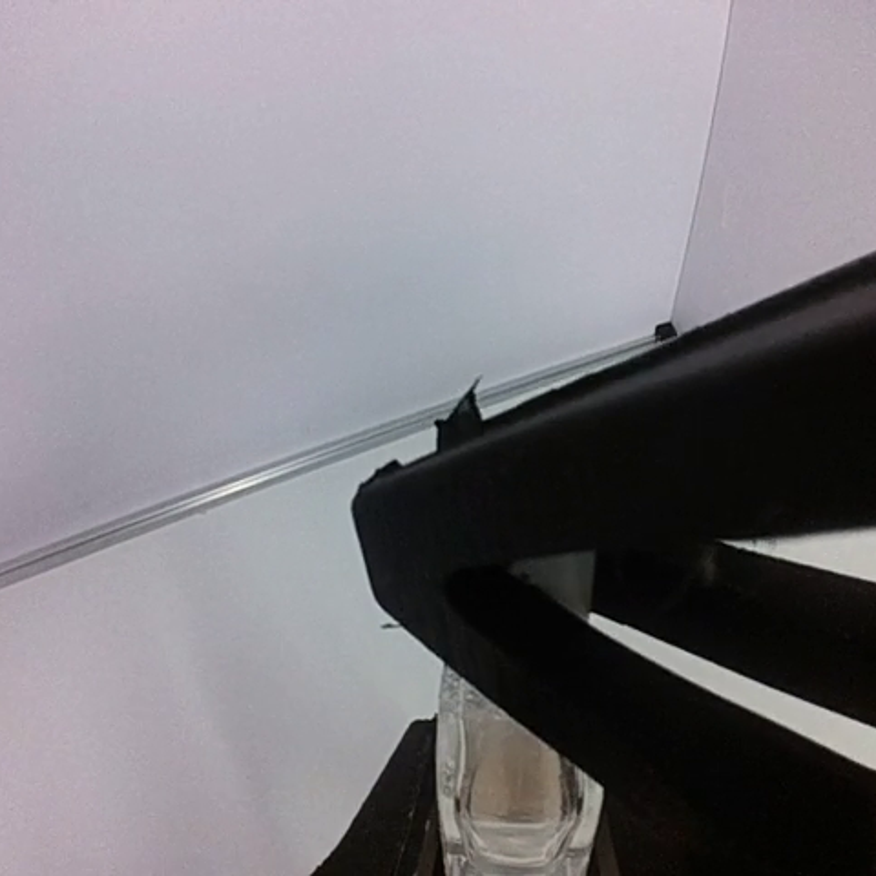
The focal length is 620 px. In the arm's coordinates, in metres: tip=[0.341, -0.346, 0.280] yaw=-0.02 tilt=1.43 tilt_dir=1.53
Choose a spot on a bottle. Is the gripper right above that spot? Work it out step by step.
Bottle: at (511, 776)
Spot straight below the gripper: below the picture
Gap right in the picture ≈ -0.004 m
Gap up in the picture ≈ -0.016 m (measured parallel to the ground, though from here the point appears above the landing spot)
Picture right, in the arm's axes = (cos(yaw), sin(yaw)) = (cos(-0.02), sin(-0.02)) = (1.000, -0.020)
Picture up, in the arm's axes = (-sin(yaw), cos(yaw)) = (0.020, 1.000)
Move = gap right × picture right + gap up × picture up = -0.004 × (1.000, -0.020) + (-0.016) × (0.020, 1.000) = (-0.004, -0.016) m
Goal = tip + move = (0.341, -0.346) + (-0.004, -0.016) = (0.337, -0.362) m
Distance to move = √((-0.004)² + (-0.016)²) = 0.016 m
Lined up (within 0.02 m)? 0.016 < 0.02, so yes
